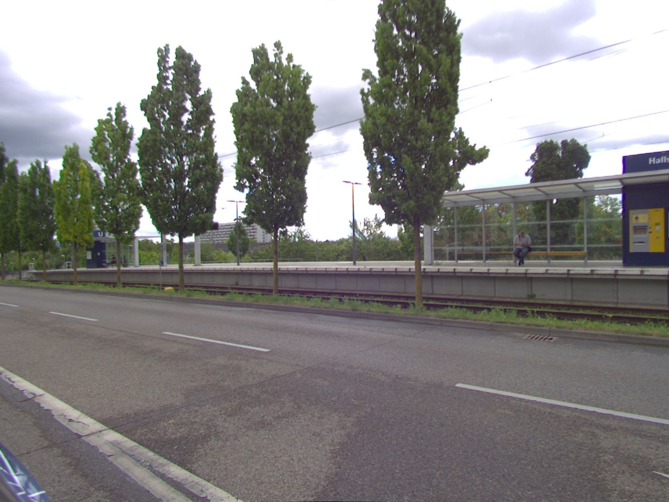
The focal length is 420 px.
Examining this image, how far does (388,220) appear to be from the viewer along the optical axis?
10244 mm

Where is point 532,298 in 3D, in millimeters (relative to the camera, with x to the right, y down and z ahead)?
(6605, 1546, 13890)

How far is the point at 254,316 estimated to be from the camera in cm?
1027

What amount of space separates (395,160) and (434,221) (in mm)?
1697

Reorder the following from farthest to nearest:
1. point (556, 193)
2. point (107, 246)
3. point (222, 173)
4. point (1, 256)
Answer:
point (107, 246), point (1, 256), point (222, 173), point (556, 193)

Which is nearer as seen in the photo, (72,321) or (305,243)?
(72,321)

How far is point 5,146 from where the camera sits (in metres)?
35.0

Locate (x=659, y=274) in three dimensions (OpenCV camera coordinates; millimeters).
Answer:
(8855, 614, 11388)

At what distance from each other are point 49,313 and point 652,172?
17.3 metres

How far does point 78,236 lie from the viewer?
24.1 m

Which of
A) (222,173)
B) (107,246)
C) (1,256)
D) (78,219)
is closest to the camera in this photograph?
(222,173)

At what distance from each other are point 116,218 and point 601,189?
20.3m

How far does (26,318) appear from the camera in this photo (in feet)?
34.8

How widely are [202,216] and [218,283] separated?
9.09 meters

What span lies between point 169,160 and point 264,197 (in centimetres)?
573

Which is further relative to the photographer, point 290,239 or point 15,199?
point 290,239

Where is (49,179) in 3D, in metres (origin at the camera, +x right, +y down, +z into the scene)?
(-18.96, -4.62, 27.76)

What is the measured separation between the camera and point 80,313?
37.2ft

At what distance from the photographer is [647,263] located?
44.0ft

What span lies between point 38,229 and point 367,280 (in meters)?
22.6

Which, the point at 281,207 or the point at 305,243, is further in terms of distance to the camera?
the point at 305,243

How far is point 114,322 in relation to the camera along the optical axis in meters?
9.71

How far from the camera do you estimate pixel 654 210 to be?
13.3 meters
